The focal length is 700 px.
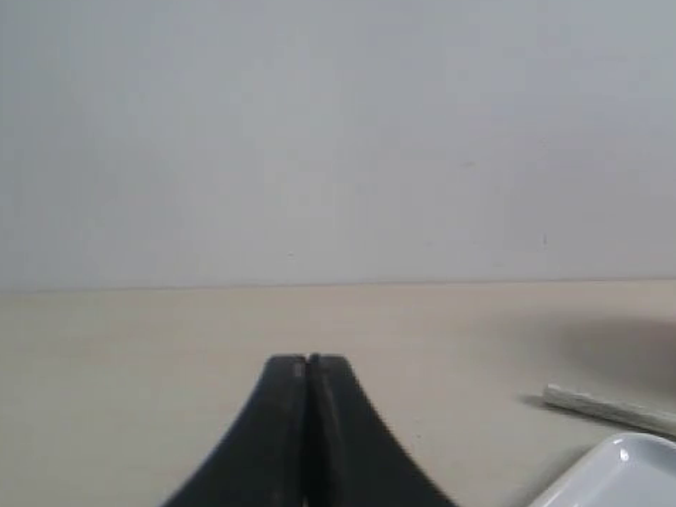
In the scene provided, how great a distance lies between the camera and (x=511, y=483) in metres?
0.449

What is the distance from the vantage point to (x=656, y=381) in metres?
0.557

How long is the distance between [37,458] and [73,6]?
377 mm

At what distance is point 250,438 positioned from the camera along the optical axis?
0.290ft

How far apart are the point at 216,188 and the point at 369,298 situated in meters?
0.186

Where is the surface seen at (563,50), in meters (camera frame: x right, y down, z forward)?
(0.202, -0.183, 0.633)

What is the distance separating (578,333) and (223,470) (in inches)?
23.37

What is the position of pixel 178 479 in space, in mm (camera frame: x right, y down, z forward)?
(-102, 144, 452)

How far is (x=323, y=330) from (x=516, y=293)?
0.203m

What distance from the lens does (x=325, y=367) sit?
0.111 metres

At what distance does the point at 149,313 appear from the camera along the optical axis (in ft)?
2.196

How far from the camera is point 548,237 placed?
2.337ft

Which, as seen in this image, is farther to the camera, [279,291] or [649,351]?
[279,291]

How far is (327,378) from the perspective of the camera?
10.6 cm

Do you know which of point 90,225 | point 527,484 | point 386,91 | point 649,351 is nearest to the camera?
point 527,484

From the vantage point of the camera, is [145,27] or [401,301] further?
[401,301]

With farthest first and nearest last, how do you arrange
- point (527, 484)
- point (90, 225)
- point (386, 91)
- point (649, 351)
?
point (90, 225), point (386, 91), point (649, 351), point (527, 484)

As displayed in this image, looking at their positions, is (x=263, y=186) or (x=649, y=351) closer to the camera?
(x=649, y=351)

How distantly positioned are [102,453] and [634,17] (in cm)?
56.2

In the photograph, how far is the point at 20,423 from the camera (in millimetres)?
507

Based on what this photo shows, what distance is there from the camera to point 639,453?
0.470 meters

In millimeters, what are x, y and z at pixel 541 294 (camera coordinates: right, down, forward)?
(199, 40, 699)

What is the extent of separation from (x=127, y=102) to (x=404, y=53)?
0.259 metres
